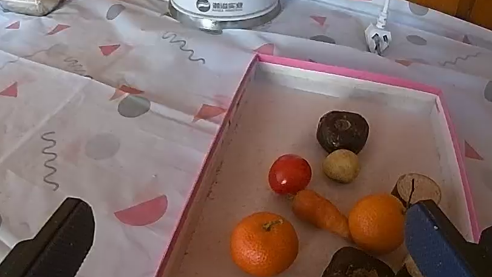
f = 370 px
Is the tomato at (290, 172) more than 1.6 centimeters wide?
Yes.
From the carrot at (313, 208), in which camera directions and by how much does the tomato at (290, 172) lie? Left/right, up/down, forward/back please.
Left: 1.4 centimeters, up: 2.0 centimeters, forward: 1.7 centimeters.
